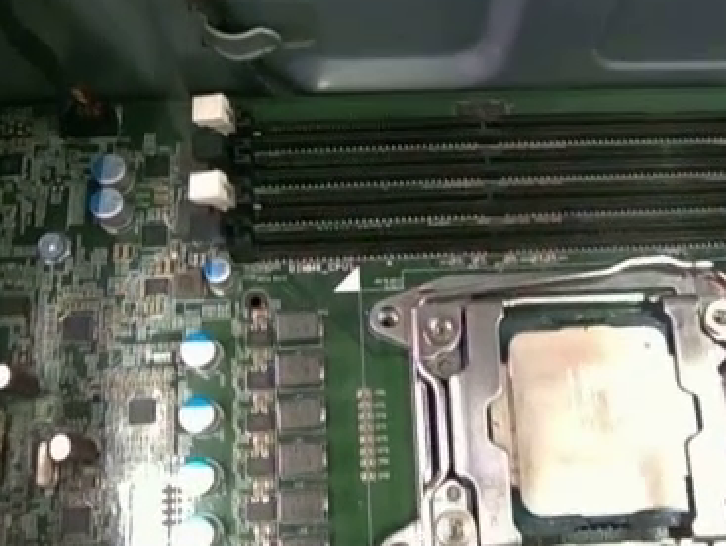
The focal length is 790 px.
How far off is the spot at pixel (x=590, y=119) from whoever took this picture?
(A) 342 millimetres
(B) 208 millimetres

B

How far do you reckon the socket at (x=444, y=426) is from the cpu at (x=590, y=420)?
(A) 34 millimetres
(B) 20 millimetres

A

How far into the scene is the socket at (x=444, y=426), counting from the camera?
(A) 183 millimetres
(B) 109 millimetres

A

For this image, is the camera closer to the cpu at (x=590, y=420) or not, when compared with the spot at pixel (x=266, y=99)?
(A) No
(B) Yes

B

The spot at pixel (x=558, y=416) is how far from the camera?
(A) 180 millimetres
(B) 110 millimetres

A

